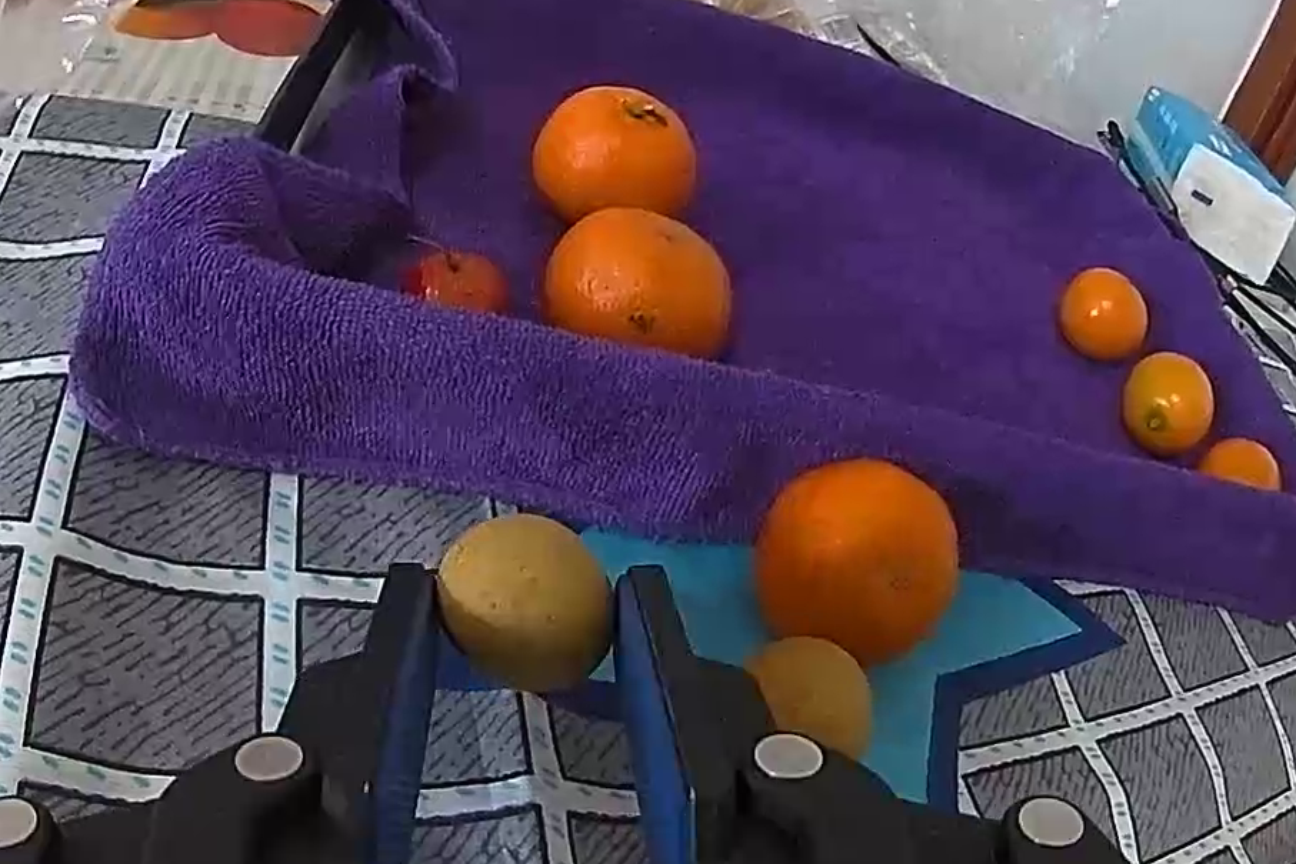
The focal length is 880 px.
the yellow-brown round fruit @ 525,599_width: 0.021 meters
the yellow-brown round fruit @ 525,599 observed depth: 0.109 meters
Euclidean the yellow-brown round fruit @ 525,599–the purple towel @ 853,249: 0.198 meters
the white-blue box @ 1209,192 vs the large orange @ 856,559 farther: The white-blue box
